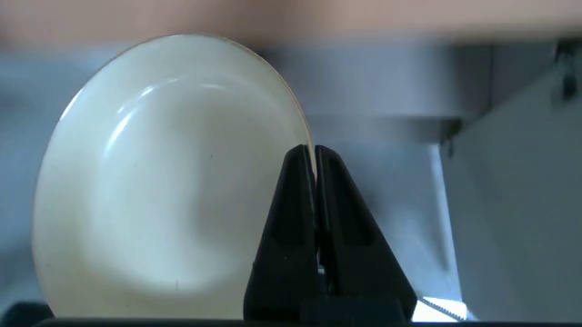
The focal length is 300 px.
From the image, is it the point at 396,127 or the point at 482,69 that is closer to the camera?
the point at 482,69

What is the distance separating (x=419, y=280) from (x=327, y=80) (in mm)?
644

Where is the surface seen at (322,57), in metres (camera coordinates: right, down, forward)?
(0.060, -0.197, 0.555)

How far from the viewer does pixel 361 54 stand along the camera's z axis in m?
0.537

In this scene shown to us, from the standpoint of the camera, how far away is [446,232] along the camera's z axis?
0.836 m

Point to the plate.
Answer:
(172, 173)

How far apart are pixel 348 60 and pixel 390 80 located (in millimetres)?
84

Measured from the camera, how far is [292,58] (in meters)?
0.570

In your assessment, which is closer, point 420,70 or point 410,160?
point 420,70

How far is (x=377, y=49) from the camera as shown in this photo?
529 millimetres

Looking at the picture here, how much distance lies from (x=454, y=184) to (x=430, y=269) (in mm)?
362

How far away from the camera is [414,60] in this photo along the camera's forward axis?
1.670ft

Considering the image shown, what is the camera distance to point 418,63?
50.7cm

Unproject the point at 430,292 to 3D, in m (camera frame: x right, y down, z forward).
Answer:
(0.398, 0.364, 0.841)

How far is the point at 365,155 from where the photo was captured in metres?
0.911

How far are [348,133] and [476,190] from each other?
37.3cm

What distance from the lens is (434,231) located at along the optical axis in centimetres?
84.6
